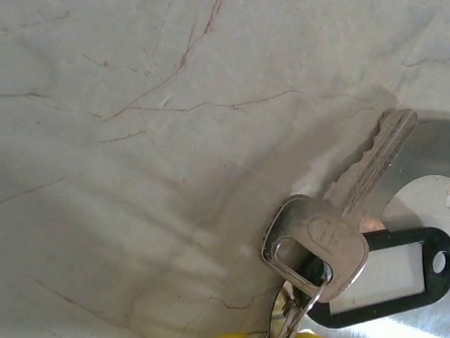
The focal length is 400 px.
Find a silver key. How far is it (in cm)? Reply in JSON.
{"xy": [324, 226], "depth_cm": 9.2}
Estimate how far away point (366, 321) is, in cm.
11.2
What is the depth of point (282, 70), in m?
0.089
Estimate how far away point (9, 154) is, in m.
0.075
